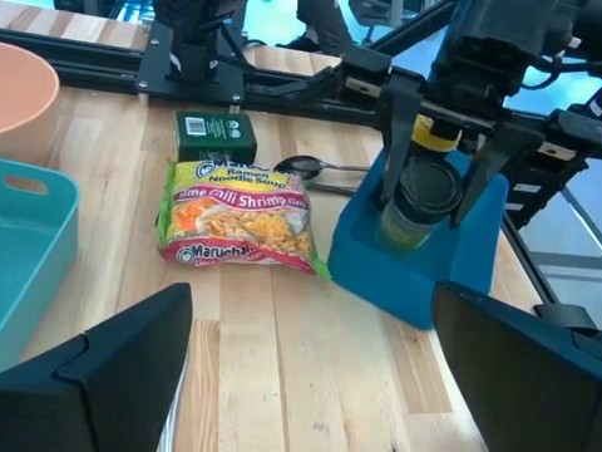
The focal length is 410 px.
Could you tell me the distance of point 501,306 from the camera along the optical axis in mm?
90

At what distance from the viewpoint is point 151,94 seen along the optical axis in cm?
46.1

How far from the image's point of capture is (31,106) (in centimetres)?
37.2

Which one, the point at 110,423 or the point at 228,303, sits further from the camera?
the point at 228,303

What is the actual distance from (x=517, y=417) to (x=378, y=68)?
0.857 feet

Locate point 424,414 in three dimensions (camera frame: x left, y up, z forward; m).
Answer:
(-0.092, -0.142, 0.306)

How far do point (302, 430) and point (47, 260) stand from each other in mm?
204

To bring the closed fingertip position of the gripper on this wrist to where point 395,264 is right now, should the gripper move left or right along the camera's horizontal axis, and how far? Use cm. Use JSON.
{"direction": "right", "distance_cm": 6.8}

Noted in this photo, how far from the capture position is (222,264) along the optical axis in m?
0.35

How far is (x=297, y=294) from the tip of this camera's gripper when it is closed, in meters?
0.24

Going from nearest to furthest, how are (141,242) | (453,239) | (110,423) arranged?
(110,423), (141,242), (453,239)

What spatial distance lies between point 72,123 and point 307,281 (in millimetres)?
304

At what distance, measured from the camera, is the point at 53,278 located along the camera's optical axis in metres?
0.27

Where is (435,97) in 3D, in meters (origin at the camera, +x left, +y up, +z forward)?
(-0.097, 0.093, 0.299)

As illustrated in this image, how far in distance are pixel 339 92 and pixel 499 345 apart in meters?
0.28

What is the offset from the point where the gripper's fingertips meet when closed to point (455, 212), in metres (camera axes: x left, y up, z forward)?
(-0.101, 0.029, 0.175)

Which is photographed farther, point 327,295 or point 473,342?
point 327,295

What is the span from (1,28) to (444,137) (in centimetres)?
56.3

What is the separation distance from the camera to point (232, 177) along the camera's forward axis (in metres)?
0.37

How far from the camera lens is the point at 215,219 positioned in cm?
33.0

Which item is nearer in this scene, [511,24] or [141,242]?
[511,24]

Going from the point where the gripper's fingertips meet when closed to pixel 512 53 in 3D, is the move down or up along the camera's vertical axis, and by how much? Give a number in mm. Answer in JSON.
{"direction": "up", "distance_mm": 124}

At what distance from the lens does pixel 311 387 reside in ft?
0.98

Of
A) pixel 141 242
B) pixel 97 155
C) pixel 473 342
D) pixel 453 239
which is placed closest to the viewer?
pixel 473 342

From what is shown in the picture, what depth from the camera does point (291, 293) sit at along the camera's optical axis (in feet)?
1.14

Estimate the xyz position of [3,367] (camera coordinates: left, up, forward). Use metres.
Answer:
(0.183, -0.087, 0.238)

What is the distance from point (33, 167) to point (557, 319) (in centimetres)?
47.5
